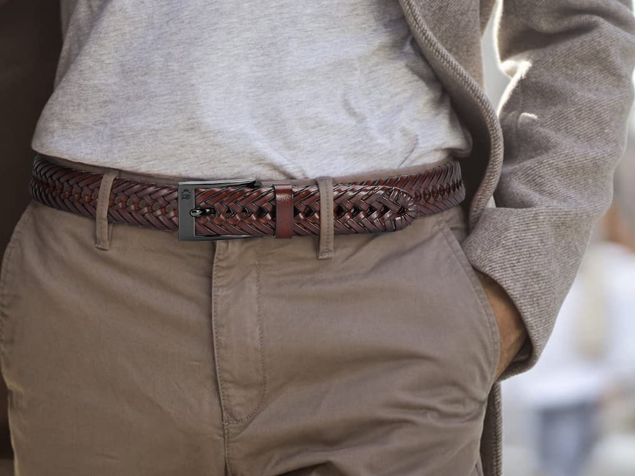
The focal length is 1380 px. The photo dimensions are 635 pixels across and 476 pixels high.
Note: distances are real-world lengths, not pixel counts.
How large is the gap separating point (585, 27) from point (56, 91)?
0.66 m

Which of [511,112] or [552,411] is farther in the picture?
[552,411]

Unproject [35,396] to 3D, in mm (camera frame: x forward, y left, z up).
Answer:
(1573, 327, -184)

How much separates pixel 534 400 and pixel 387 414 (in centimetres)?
485

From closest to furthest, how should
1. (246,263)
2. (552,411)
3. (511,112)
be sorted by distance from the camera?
1. (246,263)
2. (511,112)
3. (552,411)

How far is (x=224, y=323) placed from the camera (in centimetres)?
149

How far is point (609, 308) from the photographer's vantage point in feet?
21.1

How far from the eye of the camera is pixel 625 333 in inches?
254

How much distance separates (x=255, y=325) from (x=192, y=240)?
0.12m

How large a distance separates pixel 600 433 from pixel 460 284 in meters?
5.35

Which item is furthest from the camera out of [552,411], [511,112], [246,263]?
[552,411]

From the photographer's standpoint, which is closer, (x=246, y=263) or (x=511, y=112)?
(x=246, y=263)

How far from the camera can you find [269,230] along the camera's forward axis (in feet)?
4.91

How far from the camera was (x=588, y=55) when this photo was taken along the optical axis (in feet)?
5.71

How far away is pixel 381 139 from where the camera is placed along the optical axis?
5.15 feet

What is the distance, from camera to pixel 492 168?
1.69m

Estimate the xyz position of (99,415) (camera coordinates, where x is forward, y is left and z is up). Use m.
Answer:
(1.53, 0.24, -0.20)

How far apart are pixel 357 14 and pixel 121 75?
28 cm

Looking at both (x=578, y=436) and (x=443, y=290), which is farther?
(x=578, y=436)

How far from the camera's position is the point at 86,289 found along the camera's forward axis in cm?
154

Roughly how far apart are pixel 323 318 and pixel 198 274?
0.15 m

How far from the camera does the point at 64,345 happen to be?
155 centimetres

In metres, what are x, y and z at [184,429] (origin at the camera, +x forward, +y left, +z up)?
(1.49, 0.14, -0.21)
